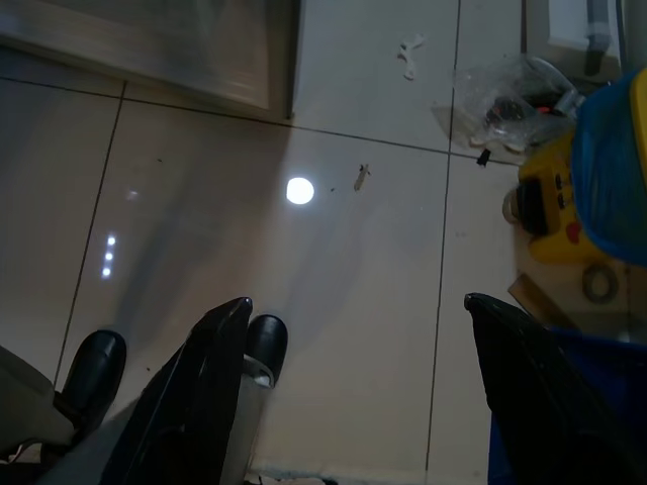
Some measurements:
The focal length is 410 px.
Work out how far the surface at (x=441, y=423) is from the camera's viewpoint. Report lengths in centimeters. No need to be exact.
66 cm from the camera.
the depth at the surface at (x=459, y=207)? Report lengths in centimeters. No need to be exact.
Estimated at 73 cm.
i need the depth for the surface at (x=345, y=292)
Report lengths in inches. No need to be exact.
Looks like 27 in.
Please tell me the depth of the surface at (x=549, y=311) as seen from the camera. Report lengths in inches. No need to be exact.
Estimated at 28 in.
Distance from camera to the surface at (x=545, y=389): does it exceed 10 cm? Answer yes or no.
no
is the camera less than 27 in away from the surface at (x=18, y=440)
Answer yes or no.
yes
